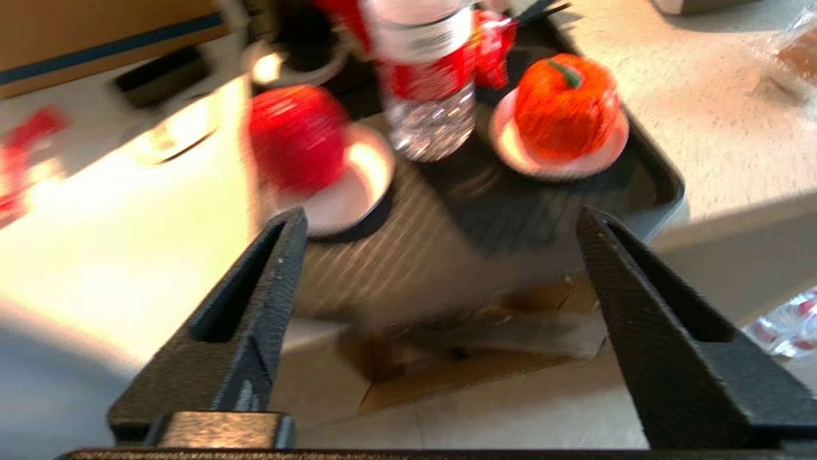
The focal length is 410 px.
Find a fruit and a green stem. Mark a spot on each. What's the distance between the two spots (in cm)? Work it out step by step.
Fruit: pixel (282, 138), depth ≈ 28.5 cm
Green stem: pixel (571, 75), depth ≈ 29.5 cm
Difference across the image ≈ 21.1 cm
Depth difference = 29.5 - 28.5 = 1.0 cm
Straight-line distance = √(difference across the image² + depth difference²) = √(21.1² + 1.0²) = 21.1 cm
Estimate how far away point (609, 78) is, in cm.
29.5
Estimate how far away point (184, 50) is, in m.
0.463
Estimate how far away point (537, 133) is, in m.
0.310
